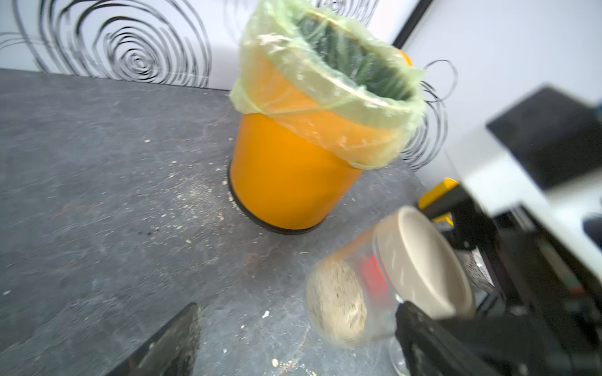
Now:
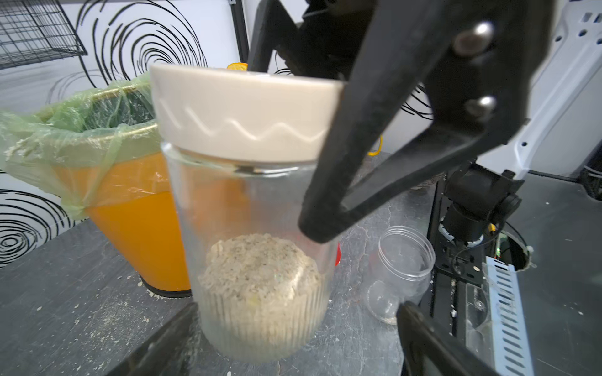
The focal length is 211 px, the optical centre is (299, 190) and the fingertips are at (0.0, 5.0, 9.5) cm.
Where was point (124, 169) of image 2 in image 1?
[330, 118]
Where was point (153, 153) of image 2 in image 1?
[362, 124]
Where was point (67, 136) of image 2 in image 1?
[319, 63]
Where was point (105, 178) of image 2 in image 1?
[310, 113]
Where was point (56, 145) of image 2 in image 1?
[306, 63]
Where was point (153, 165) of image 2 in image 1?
[351, 131]
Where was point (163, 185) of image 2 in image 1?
[338, 149]
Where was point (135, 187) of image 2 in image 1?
[318, 134]
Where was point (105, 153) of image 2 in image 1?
[335, 100]
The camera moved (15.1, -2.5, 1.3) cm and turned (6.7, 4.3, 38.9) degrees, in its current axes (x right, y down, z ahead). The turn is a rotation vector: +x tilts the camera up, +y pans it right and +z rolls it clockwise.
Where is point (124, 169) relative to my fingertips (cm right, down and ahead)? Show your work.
In image 1: (330, 118)
Lens distortion: small
With the camera's turn undone = (330, 118) rotated by (-6.7, -4.3, -38.9) degrees = (272, 145)
Shift in x = 272 - 124 = 148 px
Pixels from centre = 272 - 299 = -27 px
Depth = (focal length * move right - pixels from centre * move ahead) / shift = (211 * 15.1 - (-27) * 1.3) / 148 = (3186.1 - (-35.1)) / 148 = 3221.2 / 148 = 21.8 cm
Right of the camera = (x - centre x) * depth / focal length = (124 - 299) * 21.8 / 211 = -18.1 cm
Down from the camera = (y - centre y) * depth / focal length = (169 - 190) * 21.8 / 211 = -2.2 cm
Offset = (right, down, depth) - fingertips = (-18.1, -2.2, 21.8) - (0.0, 5.0, 9.5) = (-18.1, -7.2, 12.3) cm
Would closing now pinch that exact spot? no
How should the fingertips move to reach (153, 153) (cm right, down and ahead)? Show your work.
In image 1: (362, 124)
Lens distortion: small
With the camera's turn undone = (362, 124) rotated by (-6.7, -4.3, -38.9) degrees = (300, 131)
Shift in x = 300 - 153 = 147 px
Pixels from centre = 300 - 299 = 1 px
Depth = (focal length * move right - pixels from centre * move ahead) / shift = (211 * 15.1 - 1 * 1.3) / 147 = (3186.1 - 1.3) / 147 = 3184.8 / 147 = 21.7 cm
Right of the camera: about -15.0 cm
Down from the camera: about -3.6 cm
Offset = (right, down, depth) - fingertips = (-15.0, -3.6, 21.7) - (0.0, 5.0, 9.5) = (-15.0, -8.6, 12.2) cm
Would closing now pinch that exact spot? no
